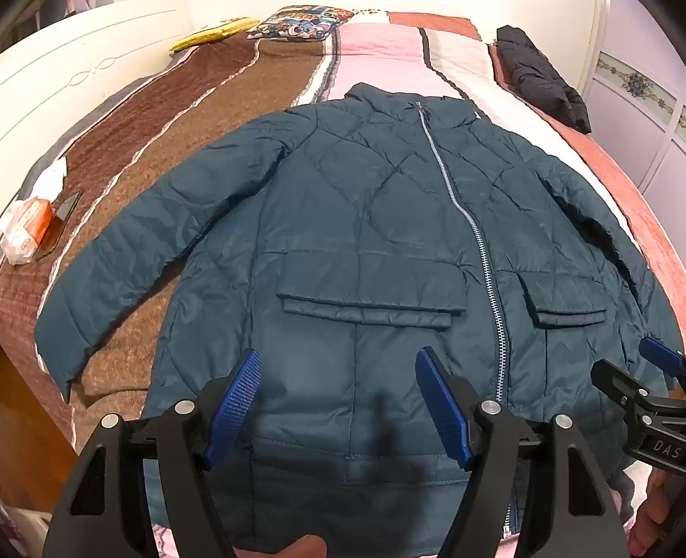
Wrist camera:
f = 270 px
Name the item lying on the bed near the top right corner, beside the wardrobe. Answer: It is a dark, puffy, bundled-up item that looks like a folded padded garment.
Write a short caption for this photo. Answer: Quilted jacket spread out on a bed
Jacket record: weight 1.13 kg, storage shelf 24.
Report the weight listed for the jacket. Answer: The jacket's listed weight is 1.13 kg.
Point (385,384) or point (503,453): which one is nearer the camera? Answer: Point (503,453).
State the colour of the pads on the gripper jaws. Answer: Blue
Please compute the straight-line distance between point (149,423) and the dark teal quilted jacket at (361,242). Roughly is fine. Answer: 8 inches.
